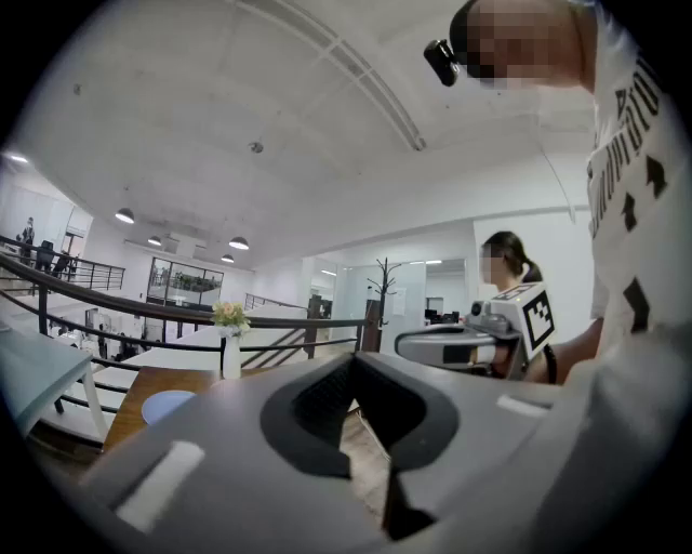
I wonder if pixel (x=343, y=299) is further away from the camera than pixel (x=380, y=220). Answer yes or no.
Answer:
Yes
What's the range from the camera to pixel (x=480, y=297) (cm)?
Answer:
125
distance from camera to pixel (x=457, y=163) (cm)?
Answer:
153
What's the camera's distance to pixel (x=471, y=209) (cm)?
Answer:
138
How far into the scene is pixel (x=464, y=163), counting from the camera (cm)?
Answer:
148
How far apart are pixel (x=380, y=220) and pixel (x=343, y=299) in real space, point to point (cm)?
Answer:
319
